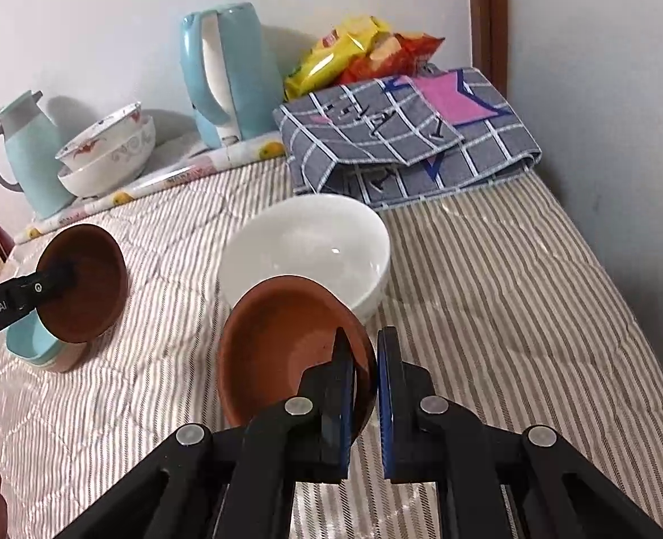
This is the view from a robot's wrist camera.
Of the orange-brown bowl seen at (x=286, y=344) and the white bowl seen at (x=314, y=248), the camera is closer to the orange-brown bowl.
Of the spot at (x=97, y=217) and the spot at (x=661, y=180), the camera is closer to the spot at (x=661, y=180).
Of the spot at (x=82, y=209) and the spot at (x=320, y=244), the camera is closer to the spot at (x=320, y=244).
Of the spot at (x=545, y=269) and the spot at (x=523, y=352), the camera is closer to the spot at (x=523, y=352).
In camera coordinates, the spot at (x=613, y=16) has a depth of 208 millimetres.
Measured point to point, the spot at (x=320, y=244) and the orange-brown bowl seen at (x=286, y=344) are 157 millimetres apart.
